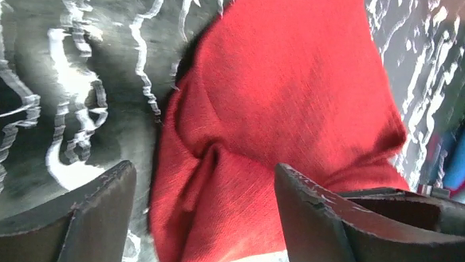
the cloth at (285, 85) left-right offset: 5.1 centimeters to the right
the cloth at (285, 85) depth estimate: 20.7 centimeters
